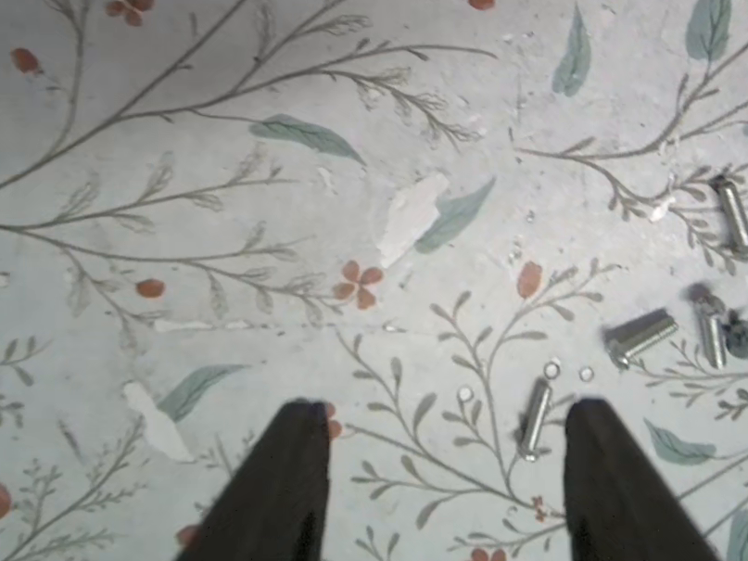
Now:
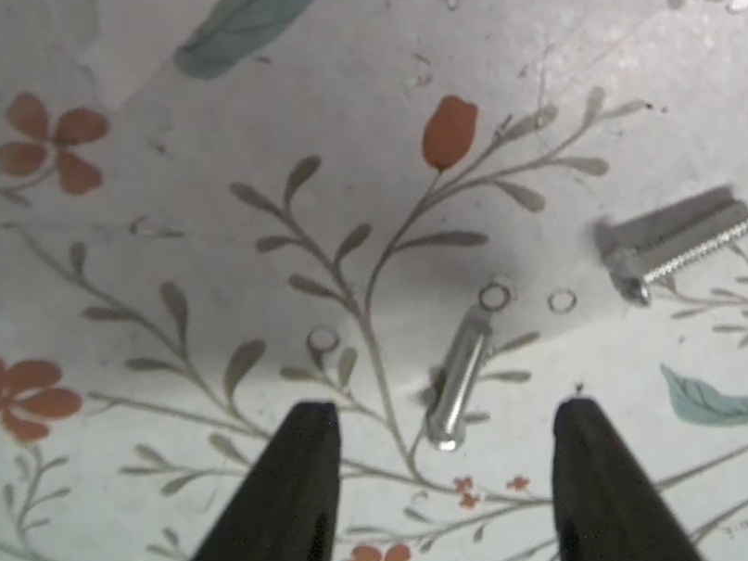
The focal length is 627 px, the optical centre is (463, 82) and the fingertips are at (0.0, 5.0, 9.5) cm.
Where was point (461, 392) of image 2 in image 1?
[535, 432]
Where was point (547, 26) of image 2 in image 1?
[570, 229]
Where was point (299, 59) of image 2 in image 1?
[466, 245]
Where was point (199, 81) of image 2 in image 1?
[423, 255]
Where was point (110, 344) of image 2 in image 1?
[362, 393]
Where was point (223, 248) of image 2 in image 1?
[423, 339]
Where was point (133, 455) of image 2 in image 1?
[360, 468]
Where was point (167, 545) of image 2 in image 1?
[366, 540]
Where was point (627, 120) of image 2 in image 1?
[609, 273]
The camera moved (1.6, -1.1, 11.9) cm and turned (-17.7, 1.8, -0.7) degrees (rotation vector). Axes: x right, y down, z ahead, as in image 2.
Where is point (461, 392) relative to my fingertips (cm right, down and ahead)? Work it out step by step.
In image 1: (535, 432)
Lens distortion: small, but non-square pixels can throw off triangulation
Depth ~ 10.9 cm
Right of the camera ~ 0.0 cm
Down from the camera ~ 5.0 cm
Offset = (right, down, depth) - fingertips = (0.0, 5.0, 10.9) - (0.0, 5.0, 9.5) = (0.0, 0.0, 1.4) cm
Between the fingers? maybe
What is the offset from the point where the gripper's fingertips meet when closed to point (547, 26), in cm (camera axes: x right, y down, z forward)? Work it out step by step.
In image 1: (570, 229)
Lens distortion: small
Without the rotation = (570, 229) rotated by (17.7, -1.8, 0.7) degrees = (547, 33)
Parallax in y = 33 - 26 = 7 px, too small to triangulate
Depth ~ 8.6 cm
Right of the camera = (x - centre x) * depth / focal length = (547 - 463) * 8.6 / 627 = 1.2 cm
Down from the camera = (y - centre y) * depth / focal length = (26 - 82) * 8.6 / 627 = -0.8 cm
Offset = (right, down, depth) - fingertips = (1.2, -0.8, 8.6) - (0.0, 5.0, 9.5) = (1.2, -5.8, -0.9) cm
Between the fingers? no
